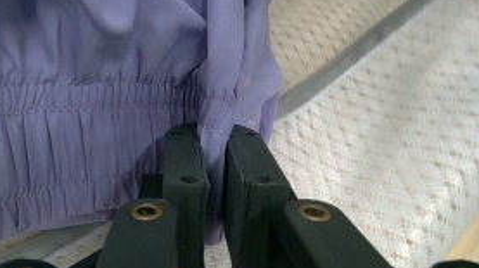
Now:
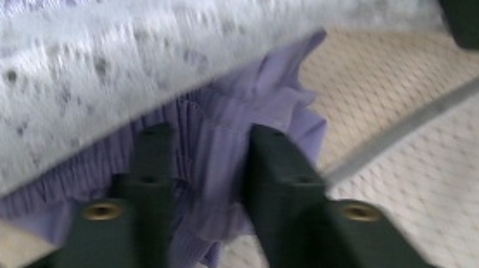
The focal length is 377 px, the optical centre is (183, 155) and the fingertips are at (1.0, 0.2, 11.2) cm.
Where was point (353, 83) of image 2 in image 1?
[295, 16]
